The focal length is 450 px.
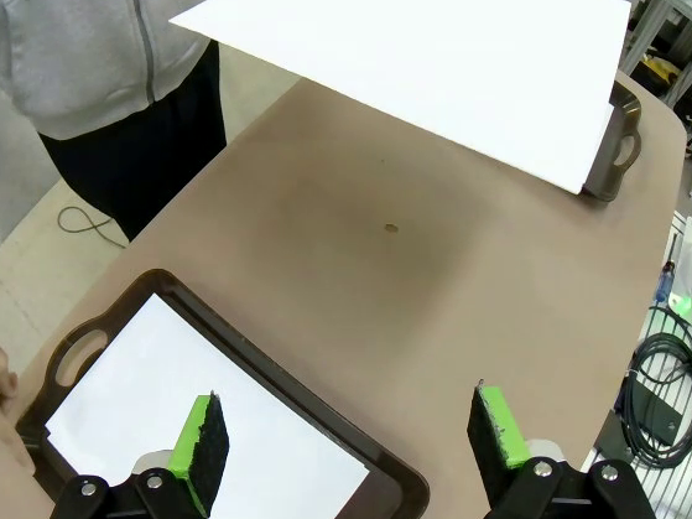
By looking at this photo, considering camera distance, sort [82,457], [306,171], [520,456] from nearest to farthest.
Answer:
[520,456] → [82,457] → [306,171]

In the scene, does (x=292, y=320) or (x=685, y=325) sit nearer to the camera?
(x=292, y=320)

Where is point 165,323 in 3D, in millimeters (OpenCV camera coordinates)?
(-204, 71, 472)

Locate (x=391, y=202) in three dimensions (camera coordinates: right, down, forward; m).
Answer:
(0.058, -0.072, 0.556)

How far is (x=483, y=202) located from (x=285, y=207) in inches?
10.14

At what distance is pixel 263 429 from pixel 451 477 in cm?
20.9

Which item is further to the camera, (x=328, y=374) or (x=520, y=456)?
(x=328, y=374)

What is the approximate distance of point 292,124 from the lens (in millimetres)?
596

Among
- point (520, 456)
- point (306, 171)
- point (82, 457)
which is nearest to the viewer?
point (520, 456)

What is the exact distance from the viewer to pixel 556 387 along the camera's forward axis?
0.478 m

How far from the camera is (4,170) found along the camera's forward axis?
1.609m

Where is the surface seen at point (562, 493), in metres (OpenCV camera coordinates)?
(0.052, 0.056, 0.088)

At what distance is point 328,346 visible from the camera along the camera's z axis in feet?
1.571

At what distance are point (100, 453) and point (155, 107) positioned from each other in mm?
460

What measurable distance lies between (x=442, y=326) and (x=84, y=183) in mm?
567

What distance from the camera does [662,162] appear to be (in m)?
0.640

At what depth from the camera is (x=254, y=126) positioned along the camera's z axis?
0.592 meters

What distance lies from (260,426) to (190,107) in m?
0.486

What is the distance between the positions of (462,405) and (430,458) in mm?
69

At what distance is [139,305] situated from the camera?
18.70 inches

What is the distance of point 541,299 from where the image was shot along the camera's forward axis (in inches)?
20.51

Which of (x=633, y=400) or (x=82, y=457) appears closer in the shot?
(x=82, y=457)

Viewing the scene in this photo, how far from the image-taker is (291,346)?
0.476 metres
